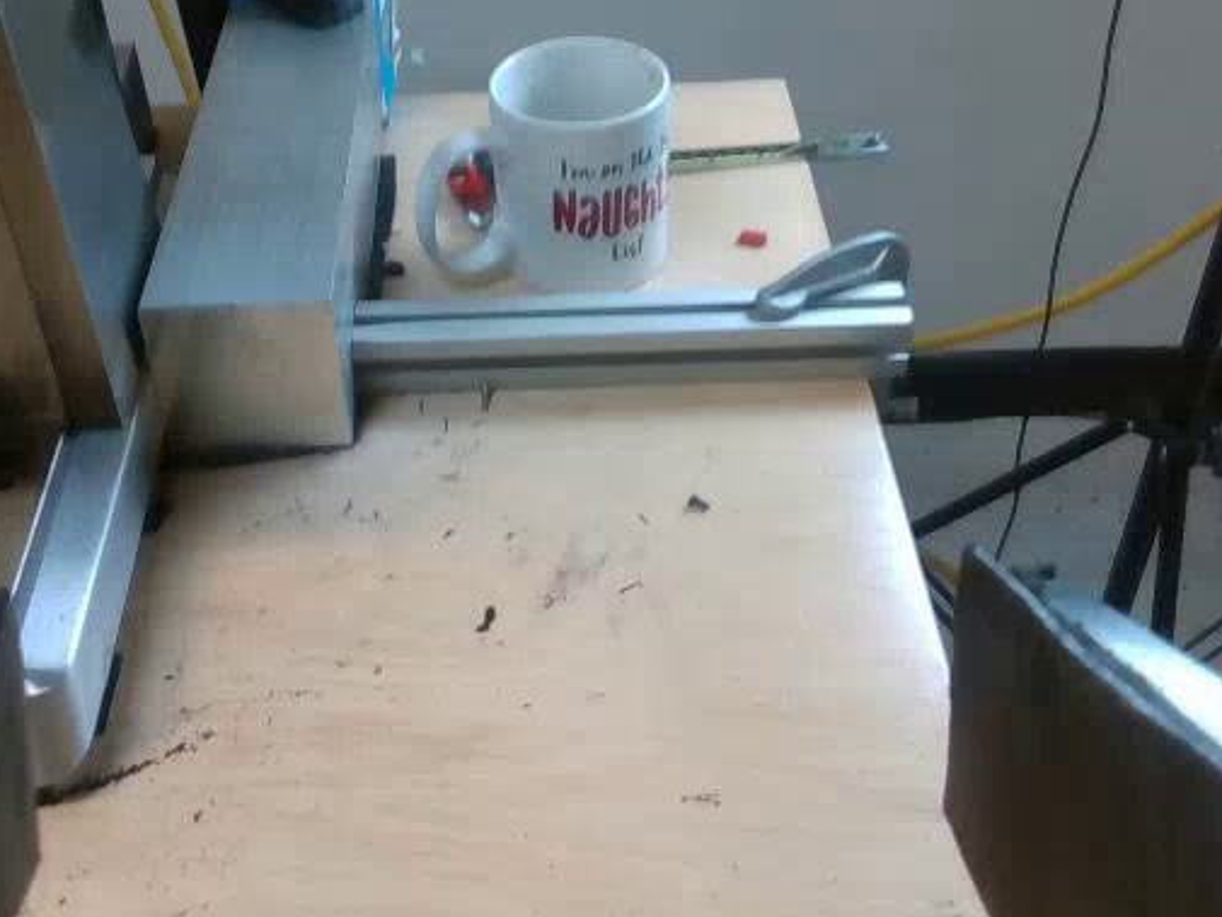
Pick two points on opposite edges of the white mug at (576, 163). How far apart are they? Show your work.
Real span ~ 10.9 cm
Endpoints: (427, 163), (669, 163)
Span in pixels = 669 - 427 = 242 px
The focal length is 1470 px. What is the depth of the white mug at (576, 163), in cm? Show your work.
Distance from the camera = focal length * real span / span in pixels = 1470 * 10.9 / 242 = 66.2 cm
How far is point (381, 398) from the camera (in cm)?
64.6
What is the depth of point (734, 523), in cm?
57.3
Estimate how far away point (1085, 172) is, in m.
1.41
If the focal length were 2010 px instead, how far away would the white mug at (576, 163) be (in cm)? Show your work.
Distance from the camera = focal length * real span / span in pixels = 2010 * 10.9 / 242 = 90.5 cm
